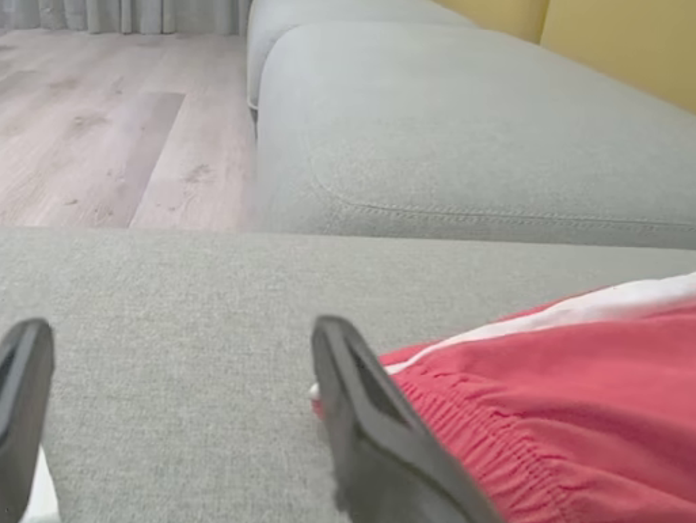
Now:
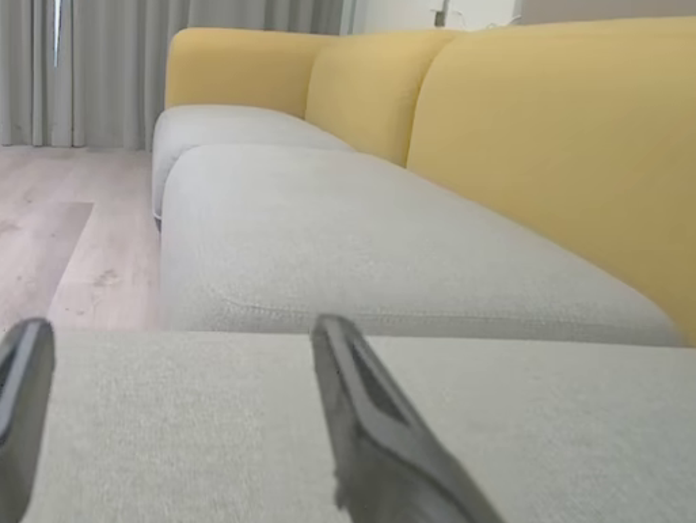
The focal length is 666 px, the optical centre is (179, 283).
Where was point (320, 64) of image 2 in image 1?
out of view
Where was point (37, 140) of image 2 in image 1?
[126, 27]
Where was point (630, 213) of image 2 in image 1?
out of view
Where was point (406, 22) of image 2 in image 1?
out of view
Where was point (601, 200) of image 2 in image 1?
out of view
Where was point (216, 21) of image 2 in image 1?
out of view
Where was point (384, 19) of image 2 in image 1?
out of view
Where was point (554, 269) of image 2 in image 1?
out of view
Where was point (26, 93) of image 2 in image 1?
out of view
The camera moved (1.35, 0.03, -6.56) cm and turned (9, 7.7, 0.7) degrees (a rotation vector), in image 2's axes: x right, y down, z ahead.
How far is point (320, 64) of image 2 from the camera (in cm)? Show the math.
In image 1: out of view, so can't triangulate
Estimated depth: about 268.5 cm
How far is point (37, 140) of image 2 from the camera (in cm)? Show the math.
In image 1: (126, 27)
Lens distortion: small
Corrected for the turn = (126, 27) rotated by (-9, -7.7, -0.7) degrees = (36, 139)
Shift in x = 36 - 37 = -1 px, too small to triangulate
Estimated depth: about 378.5 cm
